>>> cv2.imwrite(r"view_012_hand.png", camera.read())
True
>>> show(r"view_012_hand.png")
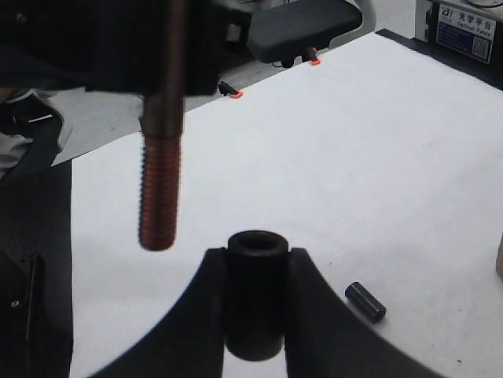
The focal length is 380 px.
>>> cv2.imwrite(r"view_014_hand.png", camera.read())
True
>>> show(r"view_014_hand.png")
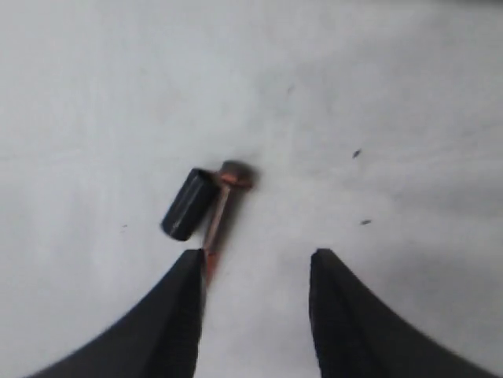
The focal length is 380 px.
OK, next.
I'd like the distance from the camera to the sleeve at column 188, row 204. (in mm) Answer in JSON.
{"result_mm": 198}
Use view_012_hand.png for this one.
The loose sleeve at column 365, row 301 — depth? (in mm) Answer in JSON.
{"result_mm": 335}
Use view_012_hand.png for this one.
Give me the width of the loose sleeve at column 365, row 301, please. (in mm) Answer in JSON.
{"result_mm": 18}
